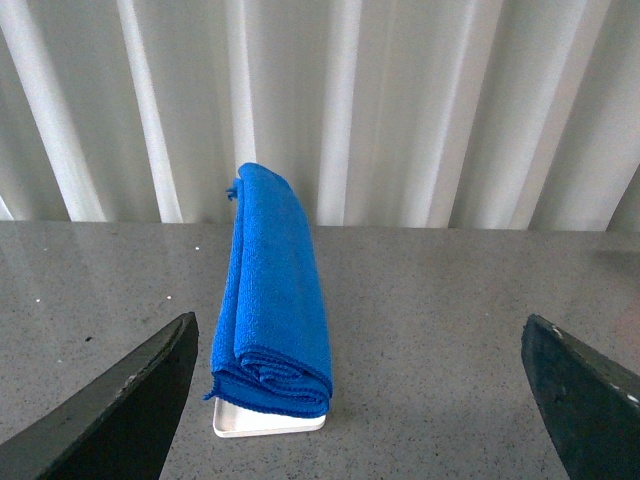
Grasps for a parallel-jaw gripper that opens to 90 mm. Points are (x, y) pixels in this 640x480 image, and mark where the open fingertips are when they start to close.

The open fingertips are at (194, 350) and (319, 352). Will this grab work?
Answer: No

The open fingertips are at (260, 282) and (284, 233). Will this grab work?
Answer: No

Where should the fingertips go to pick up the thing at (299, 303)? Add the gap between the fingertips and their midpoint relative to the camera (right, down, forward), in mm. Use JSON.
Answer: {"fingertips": [[224, 262], [322, 261]], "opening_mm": 90, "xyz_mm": [-42, 14, 367]}

